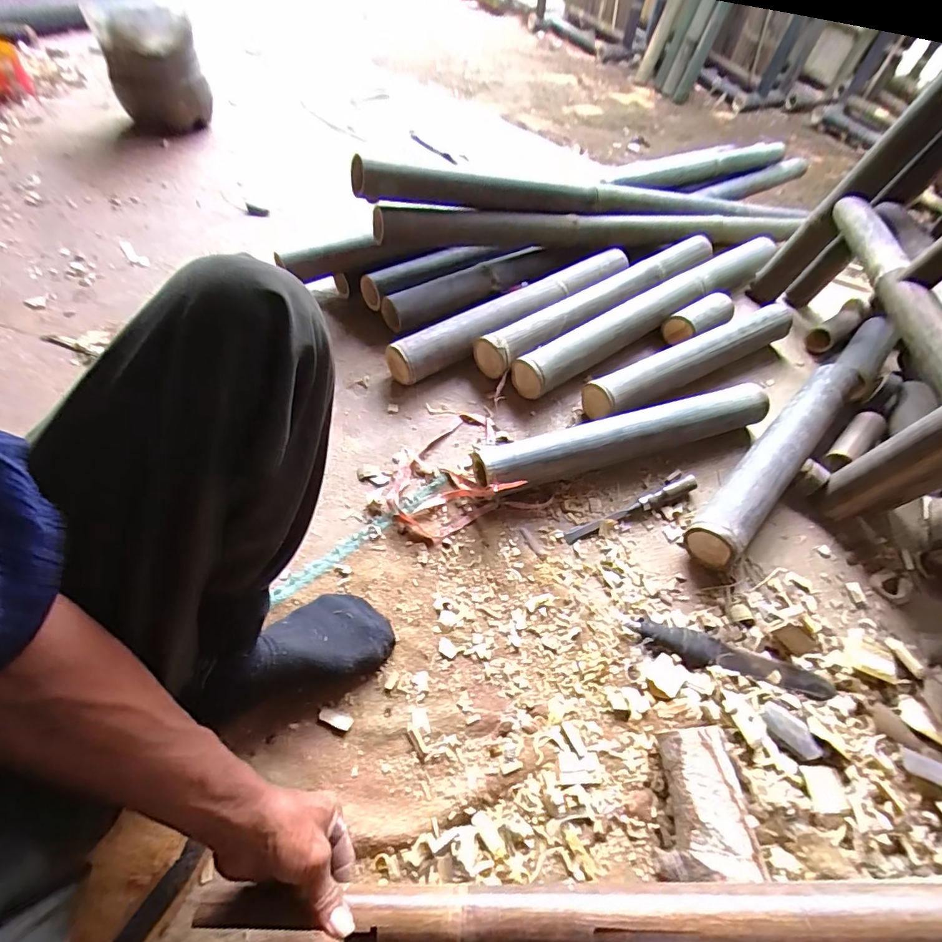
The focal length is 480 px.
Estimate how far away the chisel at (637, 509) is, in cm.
75.4
